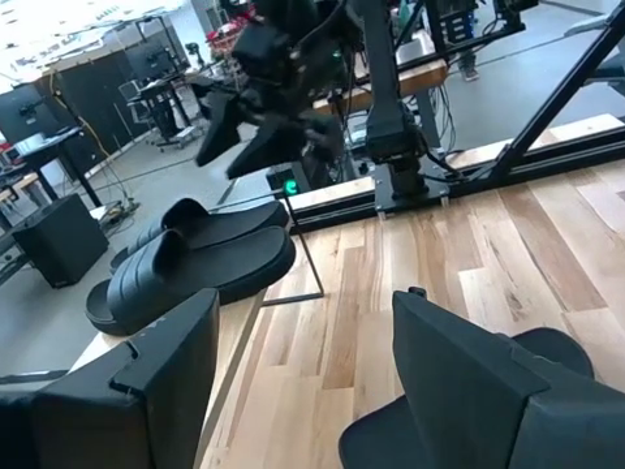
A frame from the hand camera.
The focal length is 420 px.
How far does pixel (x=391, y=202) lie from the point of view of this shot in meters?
0.794
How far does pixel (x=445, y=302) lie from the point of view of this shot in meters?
0.560
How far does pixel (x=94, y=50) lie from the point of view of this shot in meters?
4.554
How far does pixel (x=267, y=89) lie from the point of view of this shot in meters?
0.439
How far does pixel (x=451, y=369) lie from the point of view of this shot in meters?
0.078
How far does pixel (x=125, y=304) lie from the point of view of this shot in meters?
0.423
